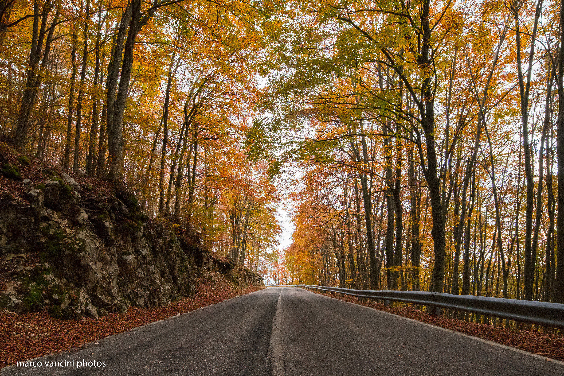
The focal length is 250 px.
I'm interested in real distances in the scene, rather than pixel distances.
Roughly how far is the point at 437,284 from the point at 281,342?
15.2 feet

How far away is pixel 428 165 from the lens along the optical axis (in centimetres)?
694

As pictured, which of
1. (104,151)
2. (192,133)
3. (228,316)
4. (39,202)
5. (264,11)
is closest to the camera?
(39,202)

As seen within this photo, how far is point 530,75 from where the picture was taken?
754cm

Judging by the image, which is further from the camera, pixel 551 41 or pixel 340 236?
pixel 340 236

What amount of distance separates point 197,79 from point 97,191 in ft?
31.0

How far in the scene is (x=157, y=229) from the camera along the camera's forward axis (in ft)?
29.9

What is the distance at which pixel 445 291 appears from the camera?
1861cm

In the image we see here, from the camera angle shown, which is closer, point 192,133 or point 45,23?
point 45,23

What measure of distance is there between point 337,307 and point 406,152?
8.14m

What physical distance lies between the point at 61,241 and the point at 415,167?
15.2m

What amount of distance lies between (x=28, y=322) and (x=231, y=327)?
300cm

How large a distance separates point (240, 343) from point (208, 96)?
13.1m

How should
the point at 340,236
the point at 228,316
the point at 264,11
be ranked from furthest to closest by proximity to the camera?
the point at 340,236
the point at 264,11
the point at 228,316

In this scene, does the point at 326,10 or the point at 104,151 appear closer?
the point at 326,10

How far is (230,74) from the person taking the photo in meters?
12.1

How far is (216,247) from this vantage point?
22.7 meters

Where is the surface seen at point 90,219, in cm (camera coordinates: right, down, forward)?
(-463, 77, 607)

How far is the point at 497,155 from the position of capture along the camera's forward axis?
480 inches

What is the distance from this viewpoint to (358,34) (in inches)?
263

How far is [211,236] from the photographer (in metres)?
13.1

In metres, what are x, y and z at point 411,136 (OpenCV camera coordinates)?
(4.27, -1.69, 8.27)

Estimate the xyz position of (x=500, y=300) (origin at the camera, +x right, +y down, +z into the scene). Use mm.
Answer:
(3037, 1565, 3484)
